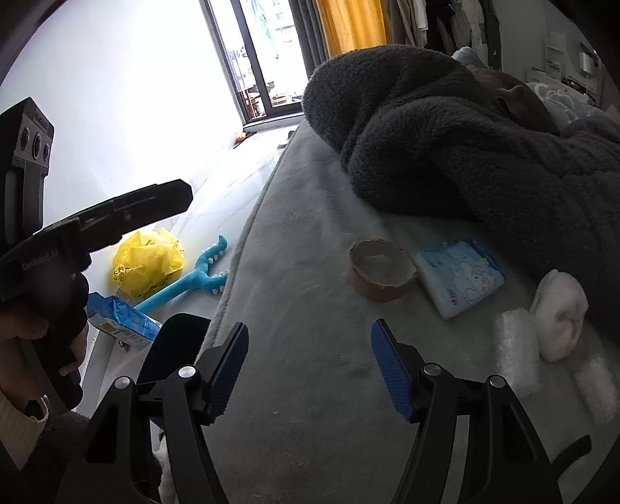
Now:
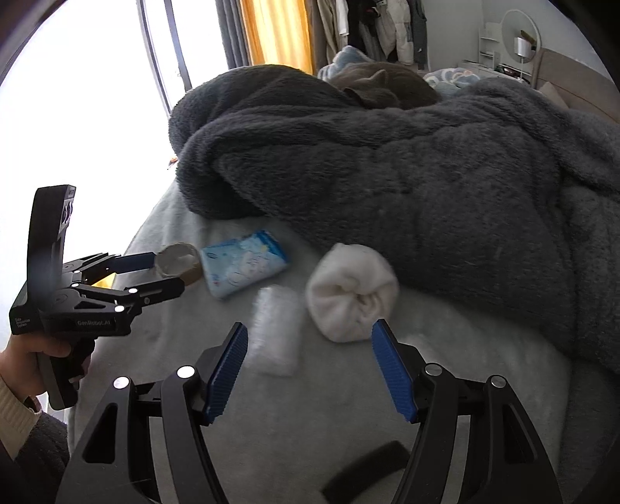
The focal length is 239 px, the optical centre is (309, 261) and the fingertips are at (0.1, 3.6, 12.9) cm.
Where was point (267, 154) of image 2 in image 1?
[506, 162]
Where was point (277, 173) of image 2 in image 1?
[517, 187]
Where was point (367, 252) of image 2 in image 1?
[576, 282]
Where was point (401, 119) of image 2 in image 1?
[569, 153]
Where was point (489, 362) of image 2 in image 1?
out of view
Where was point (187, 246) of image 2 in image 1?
[394, 246]
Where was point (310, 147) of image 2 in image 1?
[533, 166]
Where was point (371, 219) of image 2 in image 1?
[578, 251]
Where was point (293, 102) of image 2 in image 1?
[475, 101]
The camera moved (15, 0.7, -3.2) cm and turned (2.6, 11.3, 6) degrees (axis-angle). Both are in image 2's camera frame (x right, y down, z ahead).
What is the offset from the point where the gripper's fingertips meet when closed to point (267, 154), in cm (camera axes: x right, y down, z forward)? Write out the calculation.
Match in image 1: (506, 162)
Lens distortion: too large to triangulate
Depth by eye: about 18.4 cm
Right of the camera: about -3.5 cm
Down from the camera: about -9.0 cm
From the fingertips = (right, down, depth) - fingertips = (-3.5, -9.0, 18.4) - (0.1, 3.6, 12.9) = (-3.6, -12.6, 5.5) cm
Would closing now pinch that exact spot? no
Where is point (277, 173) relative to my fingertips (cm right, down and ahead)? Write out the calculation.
Match in image 1: (517, 187)
Lens distortion: too large to triangulate
Depth by eye: about 18.3 cm
Right of the camera: about -2.6 cm
Down from the camera: about -7.1 cm
From the fingertips = (right, down, depth) - fingertips = (-2.6, -7.1, 18.3) - (0.1, 3.6, 12.9) = (-2.7, -10.7, 5.4) cm
Would closing now pinch that exact spot? no
